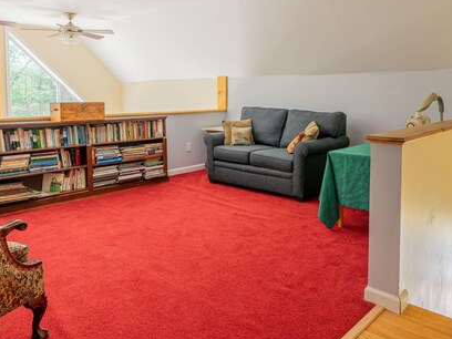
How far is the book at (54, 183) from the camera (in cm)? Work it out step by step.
Edges: (42, 182), (63, 182)
Real size ≈ 22.4 cm
Size in the image = 63 - 42 = 21 px
Focal length ≈ 390 px
Distance from the camera = focal length × real size / size in the image = 390 × 22.4 / 21 = 416.0 cm
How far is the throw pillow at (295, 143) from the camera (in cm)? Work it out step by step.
Edges: (306, 131), (287, 152)
Real size ≈ 30.8 cm
Size in the image = √((306 - 287)² + (152 - 131)²) = 28 px
Distance from the camera = focal length × real size / size in the image = 390 × 30.8 / 28 = 429.0 cm
